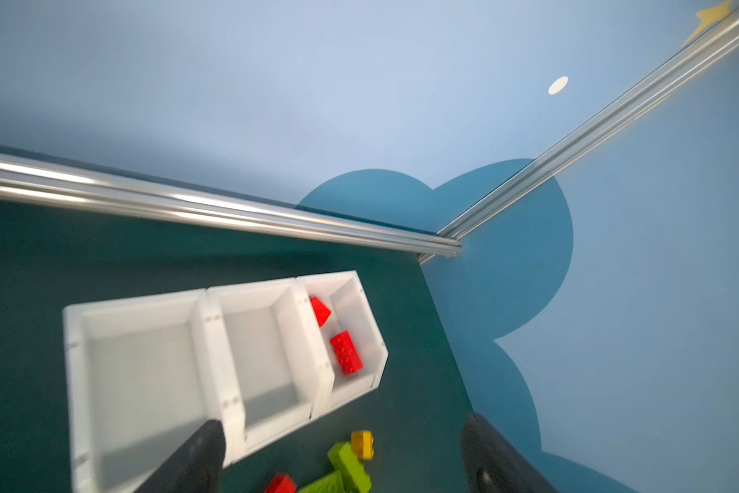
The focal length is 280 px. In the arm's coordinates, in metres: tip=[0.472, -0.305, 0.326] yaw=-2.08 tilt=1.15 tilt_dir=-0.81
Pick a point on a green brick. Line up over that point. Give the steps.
Green brick: at (343, 459)
Spot straight below the gripper: (190, 443)
Offset right in the image ~ 0.186 m
Offset up in the image ~ -0.014 m
Image right, in the arm's axes = (cos(yaw), sin(yaw)) = (cos(-2.08), sin(-2.08)) = (-0.487, -0.873)
Image up, in the arm's axes = (-sin(yaw), cos(yaw)) = (0.873, -0.487)
Move = offset right * image right + offset up * image up = 0.186 * (-0.487, -0.873) + (-0.014) * (0.873, -0.487) = (-0.103, -0.156) m
Goal = tip + move = (0.472, -0.305) + (-0.103, -0.156) = (0.369, -0.461) m
Distance to move = sqrt((-0.103)**2 + (-0.156)**2) = 0.187 m
Lined up to begin with (within 0.02 m)? 0.187 >= 0.02, so no
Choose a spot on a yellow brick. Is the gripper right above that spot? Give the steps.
Yellow brick: at (359, 437)
Spot straight below the gripper: (190, 443)
Offset right in the image ~ 0.222 m
Offset up in the image ~ 0.011 m
Image right, in the arm's axes = (cos(yaw), sin(yaw)) = (cos(-2.08), sin(-2.08)) = (-0.487, -0.873)
Image up, in the arm's axes = (-sin(yaw), cos(yaw)) = (0.873, -0.487)
Move = offset right * image right + offset up * image up = 0.222 * (-0.487, -0.873) + 0.011 * (0.873, -0.487) = (-0.099, -0.199) m
Goal = tip + move = (0.472, -0.305) + (-0.099, -0.199) = (0.373, -0.504) m
Distance to move = sqrt((-0.099)**2 + (-0.199)**2) = 0.222 m
Lined up (within 0.02 m)? 0.222 >= 0.02, so no
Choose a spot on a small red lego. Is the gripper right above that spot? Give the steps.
Small red lego: at (343, 346)
Spot straight below the gripper: (190, 443)
Offset right in the image ~ 0.186 m
Offset up in the image ~ 0.126 m
Image right, in the arm's axes = (cos(yaw), sin(yaw)) = (cos(-2.08), sin(-2.08)) = (-0.487, -0.873)
Image up, in the arm's axes = (-sin(yaw), cos(yaw)) = (0.873, -0.487)
Move = offset right * image right + offset up * image up = 0.186 * (-0.487, -0.873) + 0.126 * (0.873, -0.487) = (0.019, -0.224) m
Goal = tip + move = (0.472, -0.305) + (0.019, -0.224) = (0.491, -0.529) m
Distance to move = sqrt(0.019**2 + (-0.224)**2) = 0.225 m
Lined up (within 0.02 m)? 0.225 >= 0.02, so no
